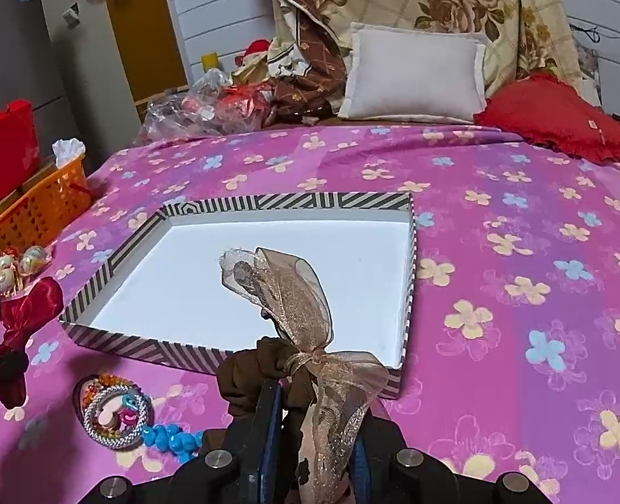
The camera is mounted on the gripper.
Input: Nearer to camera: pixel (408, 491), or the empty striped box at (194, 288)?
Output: pixel (408, 491)
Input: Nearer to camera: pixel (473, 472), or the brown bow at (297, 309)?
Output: brown bow at (297, 309)
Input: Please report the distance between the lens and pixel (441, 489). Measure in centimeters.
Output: 5.5
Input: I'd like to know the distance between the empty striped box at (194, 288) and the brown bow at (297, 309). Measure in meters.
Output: 0.241
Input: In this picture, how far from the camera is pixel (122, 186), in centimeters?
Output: 70.3
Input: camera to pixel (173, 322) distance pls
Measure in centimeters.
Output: 30.4
